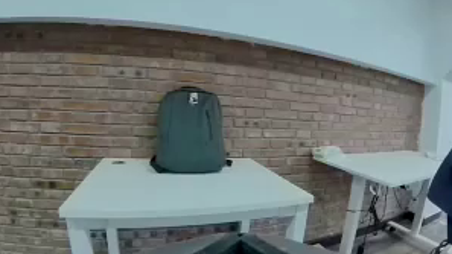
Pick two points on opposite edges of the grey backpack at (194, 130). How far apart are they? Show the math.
True size ≈ 27.3 cm
Edge pixels: (159, 130), (221, 130)
Size in the image = 221 - 159 = 62 px
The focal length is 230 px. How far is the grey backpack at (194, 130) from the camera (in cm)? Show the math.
Depth = focal length * true size / size in the image = 230 * 27.3 / 62 = 101.3 cm
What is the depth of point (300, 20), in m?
1.229
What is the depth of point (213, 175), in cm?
95.2
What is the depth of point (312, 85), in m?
1.452
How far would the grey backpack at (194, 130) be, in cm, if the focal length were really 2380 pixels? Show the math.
Depth = focal length * true size / size in the image = 2380 * 27.3 / 62 = 1048.0 cm
